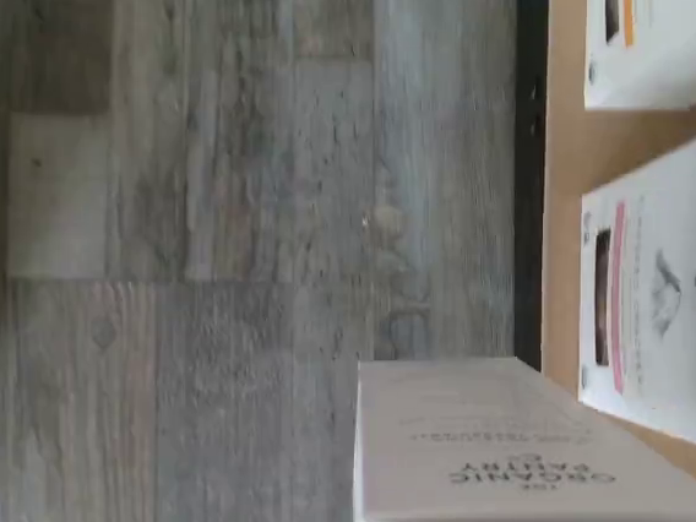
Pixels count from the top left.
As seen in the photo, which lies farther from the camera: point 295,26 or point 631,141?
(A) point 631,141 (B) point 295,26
B
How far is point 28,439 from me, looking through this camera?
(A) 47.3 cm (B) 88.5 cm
A
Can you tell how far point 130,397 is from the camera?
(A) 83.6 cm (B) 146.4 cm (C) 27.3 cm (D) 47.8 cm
D
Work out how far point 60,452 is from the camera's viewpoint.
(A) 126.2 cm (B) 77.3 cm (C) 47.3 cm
C
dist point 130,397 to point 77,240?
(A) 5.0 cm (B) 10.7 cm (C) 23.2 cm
B
